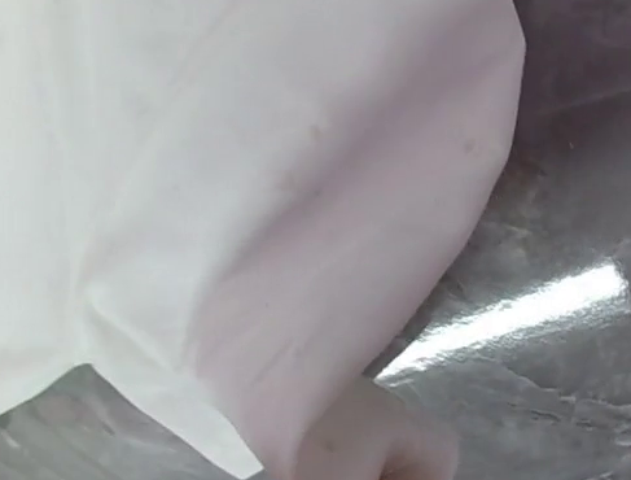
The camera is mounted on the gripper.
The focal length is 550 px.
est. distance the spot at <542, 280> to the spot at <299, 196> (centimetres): 7.6
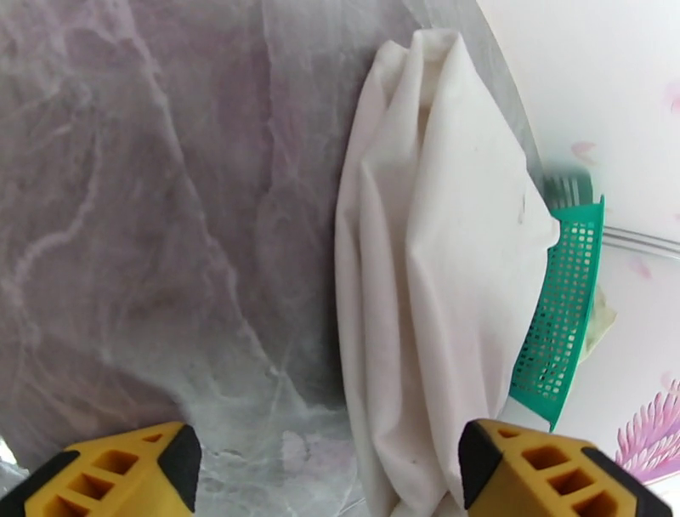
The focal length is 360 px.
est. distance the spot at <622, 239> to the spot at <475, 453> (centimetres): 73.3
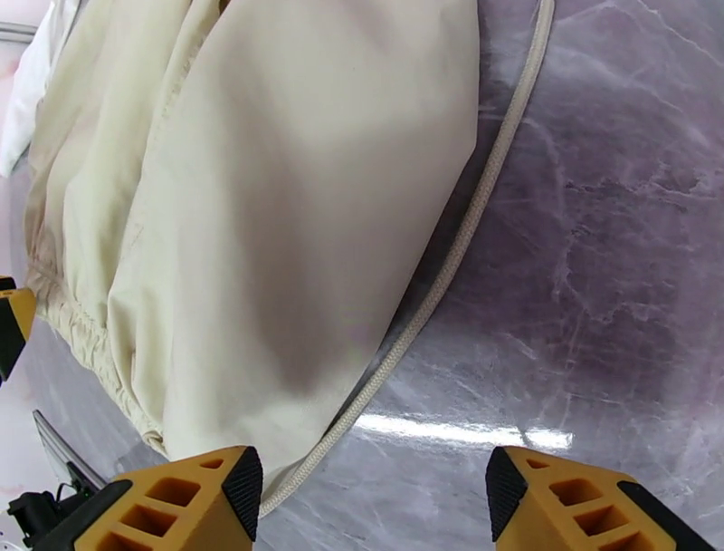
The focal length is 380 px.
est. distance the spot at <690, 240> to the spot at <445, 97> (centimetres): 9.5
